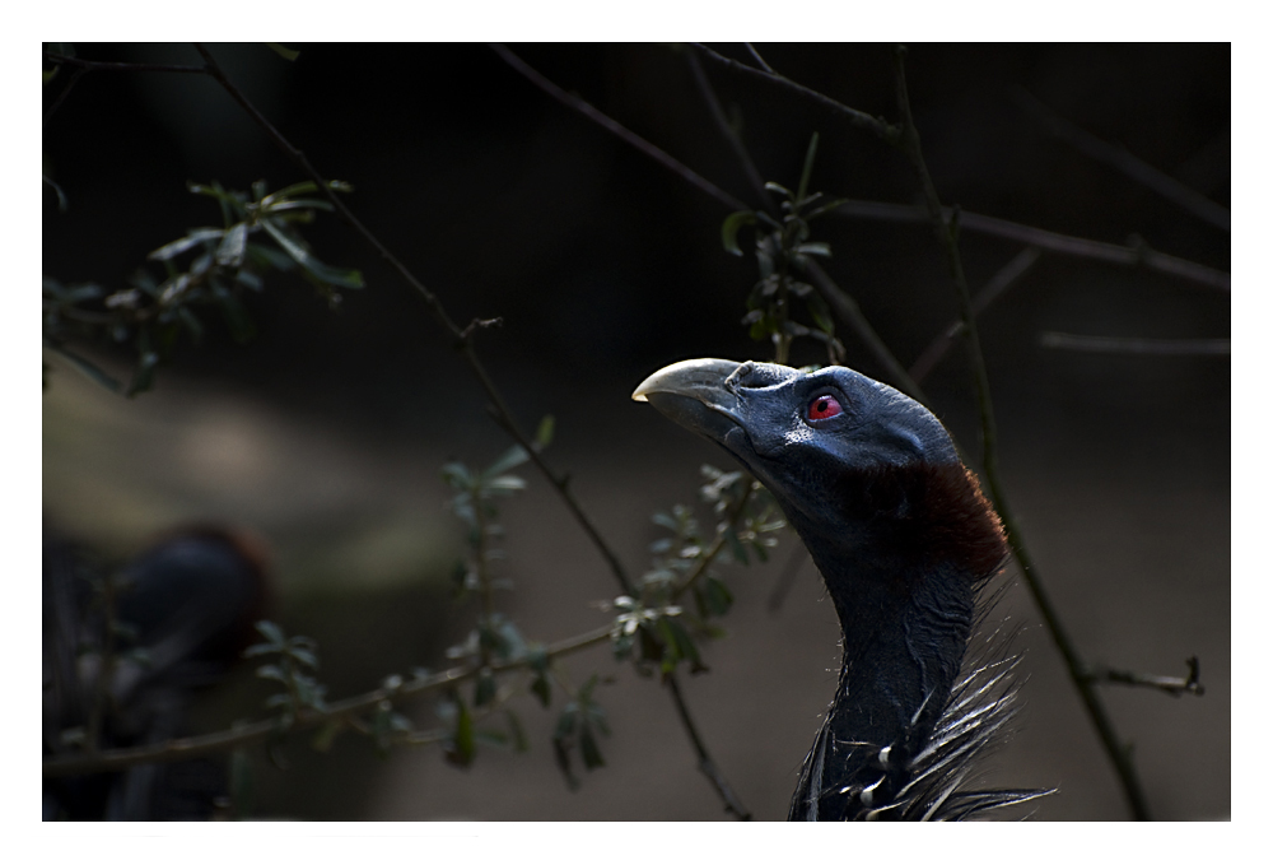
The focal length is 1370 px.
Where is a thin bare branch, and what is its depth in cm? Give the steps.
Position in the image: (989, 460)
Opposite edges: (894, 52), (1136, 817)
Span in pixels = sqrt((1136 - 894)^2 + (817 - 52)^2) = 802 px
True span ≈ 19.1 cm
Distance from the camera = focal length * true span / span in pixels = 1370 * 19.1 / 802 = 32.6 cm
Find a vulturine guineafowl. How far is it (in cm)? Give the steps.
Position in the image: (873, 576)
Opposite edges: (793, 370), (965, 817)
Span in pixels = sqrt((965 - 793)^2 + (817 - 370)^2) = 479 px
True span ≈ 9.5 cm
Distance from the camera = focal length * true span / span in pixels = 1370 * 9.5 / 479 = 27.2 cm
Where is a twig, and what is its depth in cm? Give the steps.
Position in the image: (469, 343)
Opposite edges: (201, 50), (730, 801)
Span in pixels = sqrt((730 - 201)^2 + (801 - 50)^2) = 919 px
True span ≈ 21.9 cm
Distance from the camera = focal length * true span / span in pixels = 1370 * 21.9 / 919 = 32.6 cm
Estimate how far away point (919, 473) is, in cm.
26.6
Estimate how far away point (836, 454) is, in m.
0.27
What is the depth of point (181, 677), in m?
0.42
